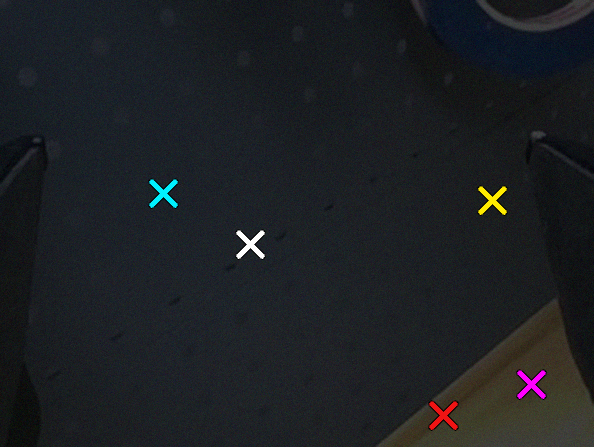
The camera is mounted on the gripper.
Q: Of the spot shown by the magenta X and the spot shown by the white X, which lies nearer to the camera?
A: spot shown by the white X
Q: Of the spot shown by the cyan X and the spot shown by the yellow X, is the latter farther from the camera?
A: yes
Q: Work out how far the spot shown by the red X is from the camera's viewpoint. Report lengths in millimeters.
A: 443
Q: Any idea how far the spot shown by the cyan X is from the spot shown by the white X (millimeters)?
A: 47
